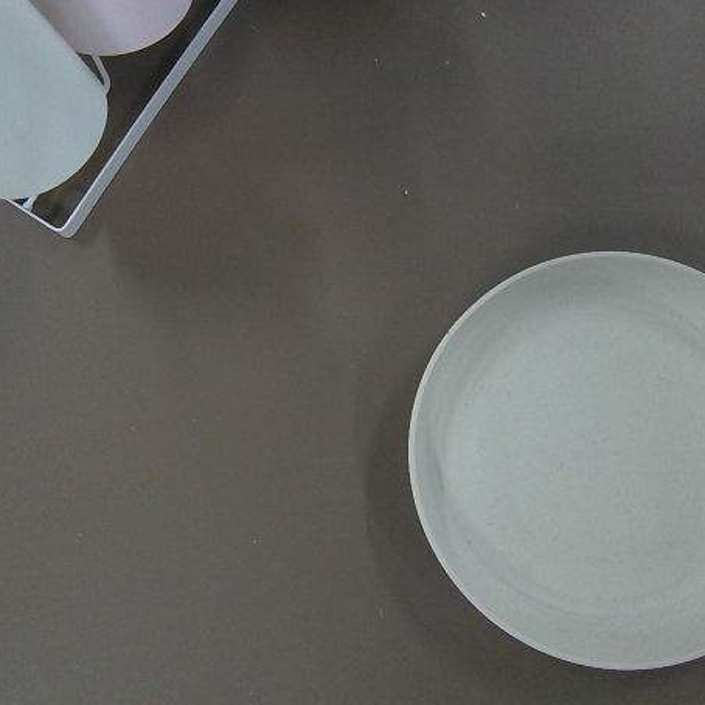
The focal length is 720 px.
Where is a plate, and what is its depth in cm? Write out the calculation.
Location: (600, 457)
Opposite edges: (595, 253), (595, 666)
Span in the image = 666 - 253 = 413 px
Physical span ≈ 20.1 cm
Distance from the camera = focal length × physical span / span in the image = 720 × 20.1 / 413 = 35.0 cm
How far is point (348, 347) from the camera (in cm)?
38.8
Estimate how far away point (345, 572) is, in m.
0.37
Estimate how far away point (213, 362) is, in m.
0.39
